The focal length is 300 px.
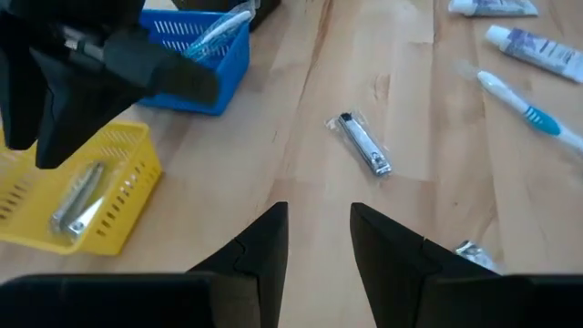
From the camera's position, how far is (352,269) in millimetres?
224

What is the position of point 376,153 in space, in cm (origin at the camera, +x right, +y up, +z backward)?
(7.4, 1.2, -26.4)

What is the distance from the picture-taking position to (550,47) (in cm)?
29.7

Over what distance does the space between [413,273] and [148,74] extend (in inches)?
4.97

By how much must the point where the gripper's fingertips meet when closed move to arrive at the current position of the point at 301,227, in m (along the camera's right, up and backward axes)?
(-0.003, -0.032, -0.137)

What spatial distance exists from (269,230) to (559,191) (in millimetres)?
271

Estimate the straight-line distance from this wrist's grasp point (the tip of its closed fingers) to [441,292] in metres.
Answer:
0.061

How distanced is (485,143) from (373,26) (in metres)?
0.205

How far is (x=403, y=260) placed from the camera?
6.5 centimetres

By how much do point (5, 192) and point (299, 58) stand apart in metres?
0.330

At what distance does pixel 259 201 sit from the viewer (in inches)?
10.37

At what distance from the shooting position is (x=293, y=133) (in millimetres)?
300

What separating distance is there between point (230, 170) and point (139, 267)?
0.113 meters

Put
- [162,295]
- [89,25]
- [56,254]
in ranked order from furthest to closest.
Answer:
[56,254], [89,25], [162,295]

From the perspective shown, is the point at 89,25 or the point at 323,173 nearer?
the point at 89,25

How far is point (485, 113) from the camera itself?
285 millimetres

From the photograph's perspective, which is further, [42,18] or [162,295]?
[42,18]

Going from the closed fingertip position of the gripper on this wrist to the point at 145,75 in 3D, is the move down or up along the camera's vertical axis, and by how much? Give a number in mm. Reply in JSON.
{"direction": "up", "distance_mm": 59}

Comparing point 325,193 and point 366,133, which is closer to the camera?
point 325,193

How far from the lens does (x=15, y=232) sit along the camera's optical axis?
0.885 ft

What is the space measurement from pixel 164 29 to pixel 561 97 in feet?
1.452

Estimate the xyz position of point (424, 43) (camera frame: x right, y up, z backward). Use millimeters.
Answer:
(156, 147, -349)

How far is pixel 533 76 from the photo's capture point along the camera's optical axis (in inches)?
11.93

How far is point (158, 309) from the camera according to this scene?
35mm

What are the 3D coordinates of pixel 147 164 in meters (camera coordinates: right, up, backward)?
(-0.130, 0.002, -0.260)

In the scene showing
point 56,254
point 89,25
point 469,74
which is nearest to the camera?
point 89,25

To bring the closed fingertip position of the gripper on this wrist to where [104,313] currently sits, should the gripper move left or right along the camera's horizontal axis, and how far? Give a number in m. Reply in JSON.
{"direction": "left", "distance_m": 0.033}
